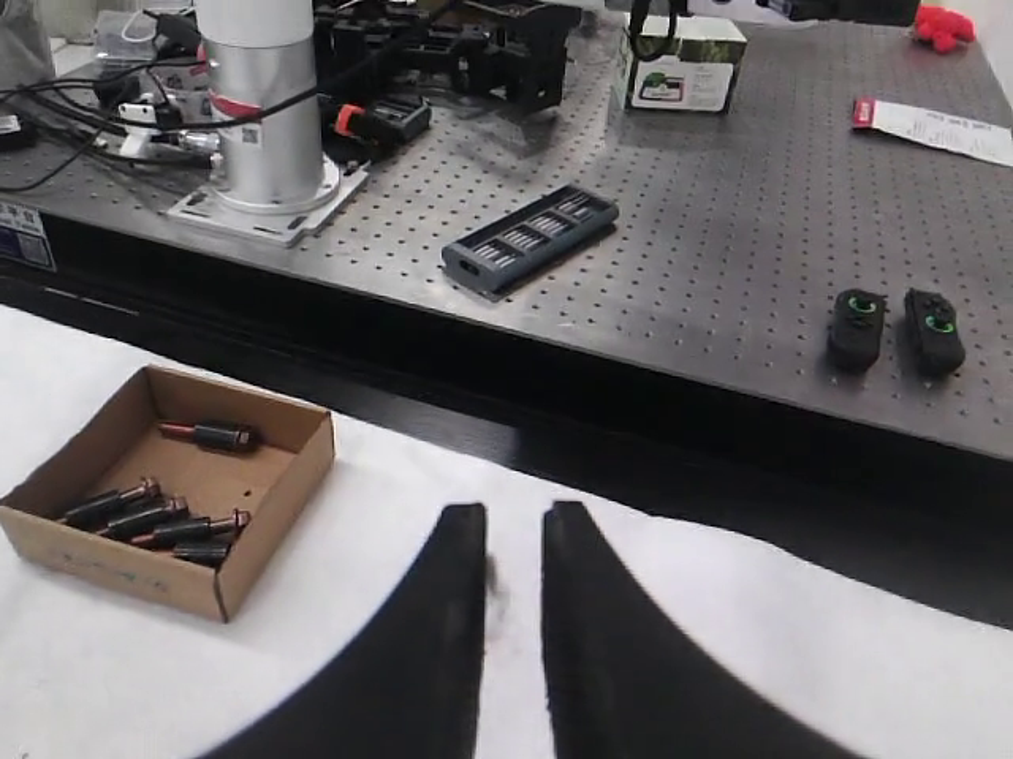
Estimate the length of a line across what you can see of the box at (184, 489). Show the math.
True size ≈ 15.8 cm
Edge pixels: (56, 452), (293, 521)
Size in the image = √((293 − 56)² + (521 − 452)²) = 247 px
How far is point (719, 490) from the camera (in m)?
0.602
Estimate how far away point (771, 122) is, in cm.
106.4
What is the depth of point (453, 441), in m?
0.618
